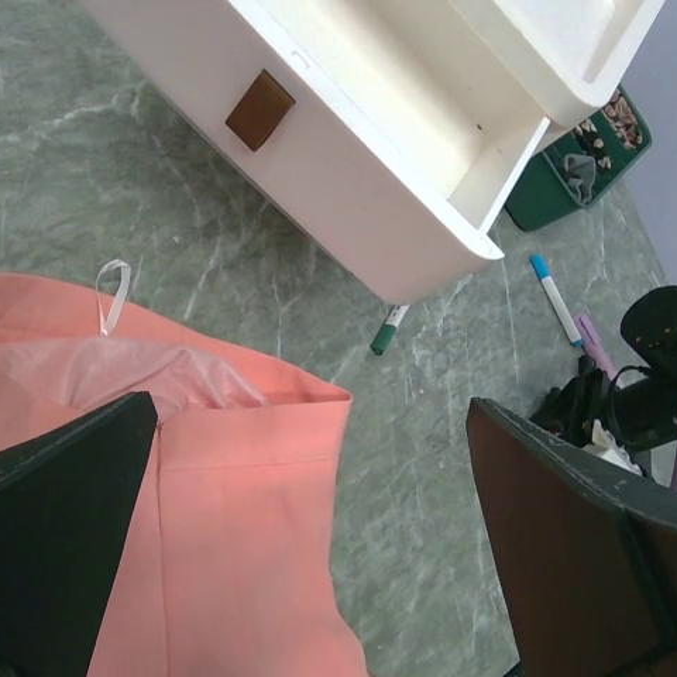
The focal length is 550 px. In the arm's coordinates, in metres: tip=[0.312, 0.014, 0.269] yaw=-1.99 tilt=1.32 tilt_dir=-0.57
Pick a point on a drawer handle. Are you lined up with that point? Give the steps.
Drawer handle: at (265, 105)
Going straight down, the gripper lands at: (122, 500)
Gap right in the image ~ 0.002 m
Gap up in the image ~ 0.160 m
Image right, in the arm's axes = (cos(yaw), sin(yaw)) = (cos(-1.99), sin(-1.99)) = (-0.407, -0.913)
Image up, in the arm's axes = (-sin(yaw), cos(yaw)) = (0.913, -0.407)
Move = gap right * image right + gap up * image up = 0.002 * (-0.407, -0.913) + 0.160 * (0.913, -0.407) = (0.145, -0.067) m
Goal = tip + move = (0.312, 0.014) + (0.145, -0.067) = (0.457, -0.053) m
Distance to move = sqrt(0.145**2 + (-0.067)**2) = 0.160 m
Lined up (within 0.02 m)? 0.160 >= 0.02, so no
